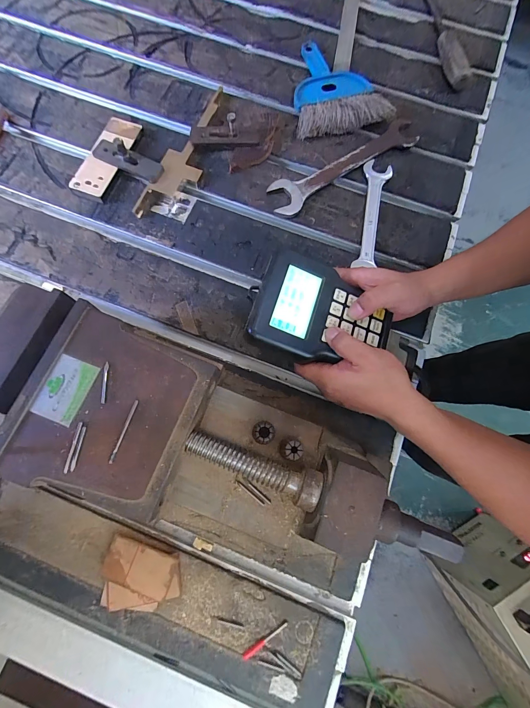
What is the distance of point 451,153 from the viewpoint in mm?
446

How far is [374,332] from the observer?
31.5 centimetres

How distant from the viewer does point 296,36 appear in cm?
50.0

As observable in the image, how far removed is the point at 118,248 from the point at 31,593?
0.389 meters

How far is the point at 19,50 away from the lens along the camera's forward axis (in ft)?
1.537

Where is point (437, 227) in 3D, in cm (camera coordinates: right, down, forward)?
(23.6, -17.2, 40.3)

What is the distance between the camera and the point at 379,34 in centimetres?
51.0

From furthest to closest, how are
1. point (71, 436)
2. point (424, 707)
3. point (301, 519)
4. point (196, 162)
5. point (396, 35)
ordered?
1. point (424, 707)
2. point (396, 35)
3. point (196, 162)
4. point (301, 519)
5. point (71, 436)

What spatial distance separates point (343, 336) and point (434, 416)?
0.109 m

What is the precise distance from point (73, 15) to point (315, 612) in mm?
915

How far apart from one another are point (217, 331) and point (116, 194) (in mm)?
246

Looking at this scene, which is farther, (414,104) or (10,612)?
(414,104)

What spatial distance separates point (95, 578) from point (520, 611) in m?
0.877

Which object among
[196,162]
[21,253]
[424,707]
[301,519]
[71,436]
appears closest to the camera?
[71,436]

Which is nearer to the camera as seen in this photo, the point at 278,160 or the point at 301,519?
the point at 301,519

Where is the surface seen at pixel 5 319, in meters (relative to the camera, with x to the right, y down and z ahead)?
(-0.222, -0.029, 0.253)

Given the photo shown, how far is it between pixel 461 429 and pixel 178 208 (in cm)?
42.6

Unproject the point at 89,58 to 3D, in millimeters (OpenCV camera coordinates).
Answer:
(-280, -472, 472)

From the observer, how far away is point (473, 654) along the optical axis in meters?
0.928

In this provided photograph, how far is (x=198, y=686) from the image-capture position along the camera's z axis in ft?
0.916

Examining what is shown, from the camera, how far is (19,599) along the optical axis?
0.954ft

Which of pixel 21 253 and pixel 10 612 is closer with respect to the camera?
pixel 10 612

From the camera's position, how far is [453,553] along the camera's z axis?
0.226 metres
